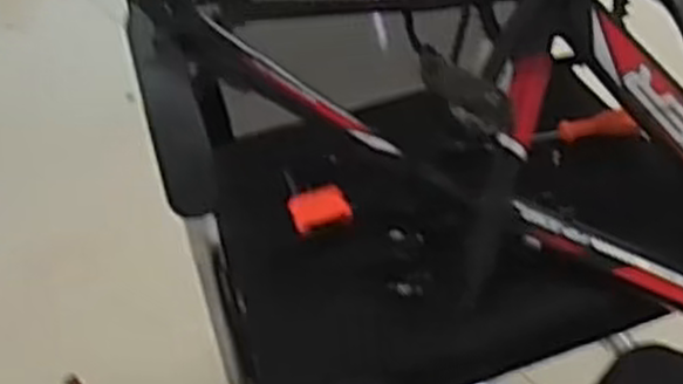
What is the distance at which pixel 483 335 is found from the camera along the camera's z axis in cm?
84.0

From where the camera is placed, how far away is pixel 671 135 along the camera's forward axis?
82.7cm

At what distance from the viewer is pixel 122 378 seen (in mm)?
1464

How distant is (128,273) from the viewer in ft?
5.421

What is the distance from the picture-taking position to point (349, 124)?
86.0cm

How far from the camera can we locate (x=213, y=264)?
0.810 m

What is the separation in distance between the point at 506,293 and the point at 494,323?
0.029 metres

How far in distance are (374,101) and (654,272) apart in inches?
13.94

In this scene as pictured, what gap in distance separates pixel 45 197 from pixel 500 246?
1230mm

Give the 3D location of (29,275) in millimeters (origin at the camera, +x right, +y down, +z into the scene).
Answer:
(-519, 139, 1702)

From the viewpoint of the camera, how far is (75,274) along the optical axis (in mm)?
1682

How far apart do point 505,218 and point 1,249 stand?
3.879 feet

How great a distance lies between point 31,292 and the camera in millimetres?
1670

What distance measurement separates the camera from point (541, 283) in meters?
0.844

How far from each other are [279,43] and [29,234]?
958 millimetres

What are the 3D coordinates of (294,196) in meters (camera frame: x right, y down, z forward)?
(-0.045, 0.003, 0.980)

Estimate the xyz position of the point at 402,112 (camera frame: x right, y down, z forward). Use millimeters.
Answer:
(68, -87, 1025)

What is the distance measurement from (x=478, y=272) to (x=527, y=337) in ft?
0.240
